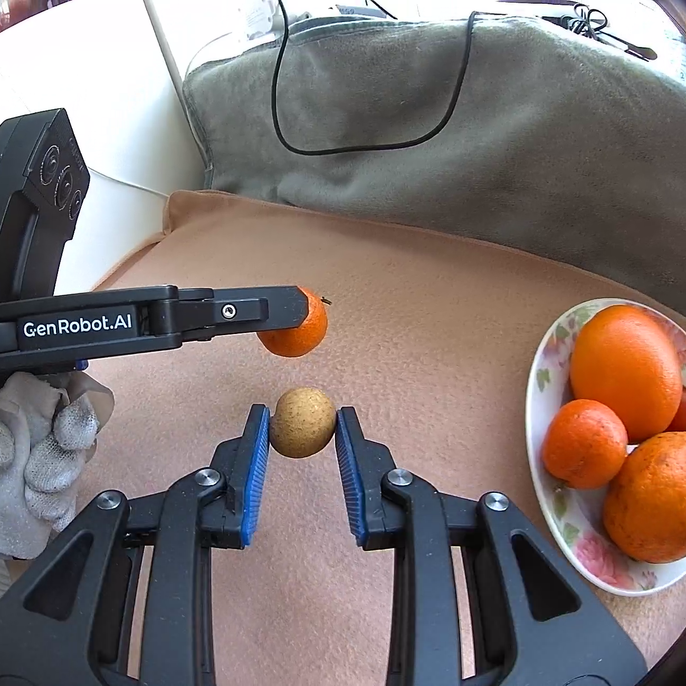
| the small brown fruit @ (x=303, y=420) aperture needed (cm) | 2 |
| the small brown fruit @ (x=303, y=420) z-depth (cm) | 11 |
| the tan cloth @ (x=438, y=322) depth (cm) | 20 |
